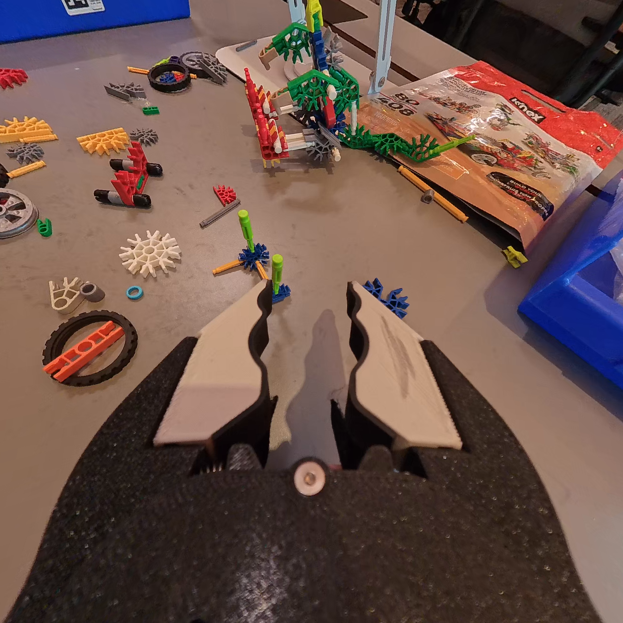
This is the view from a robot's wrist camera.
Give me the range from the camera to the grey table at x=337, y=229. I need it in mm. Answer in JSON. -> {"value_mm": 225}
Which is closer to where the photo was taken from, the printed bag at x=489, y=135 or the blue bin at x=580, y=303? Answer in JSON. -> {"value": "blue bin"}
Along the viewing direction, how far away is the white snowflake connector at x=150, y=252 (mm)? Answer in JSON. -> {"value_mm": 187}
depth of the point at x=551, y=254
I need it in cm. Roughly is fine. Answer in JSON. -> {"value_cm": 25}
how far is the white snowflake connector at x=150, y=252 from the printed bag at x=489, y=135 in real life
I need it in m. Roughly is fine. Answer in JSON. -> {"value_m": 0.39}
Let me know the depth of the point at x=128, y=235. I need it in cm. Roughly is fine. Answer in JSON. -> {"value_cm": 19}
